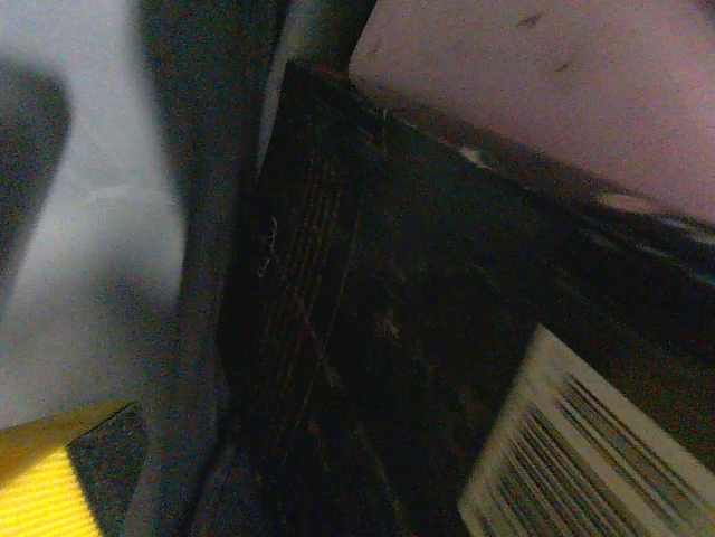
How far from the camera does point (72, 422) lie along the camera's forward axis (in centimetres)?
8.0

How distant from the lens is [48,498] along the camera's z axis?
6.7 centimetres

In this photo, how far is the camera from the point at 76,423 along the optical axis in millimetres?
80

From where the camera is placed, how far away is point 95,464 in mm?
78

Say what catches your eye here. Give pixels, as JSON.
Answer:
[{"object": "pale printed label", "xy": [581, 448]}, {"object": "dark book", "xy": [369, 336]}]

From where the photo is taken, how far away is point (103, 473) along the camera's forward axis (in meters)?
0.081

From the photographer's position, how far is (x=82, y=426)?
78 millimetres

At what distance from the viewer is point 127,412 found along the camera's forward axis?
8.8 centimetres

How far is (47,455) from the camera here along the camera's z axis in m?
0.068

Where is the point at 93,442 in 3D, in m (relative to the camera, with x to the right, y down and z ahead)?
(-0.047, 0.031, 0.078)
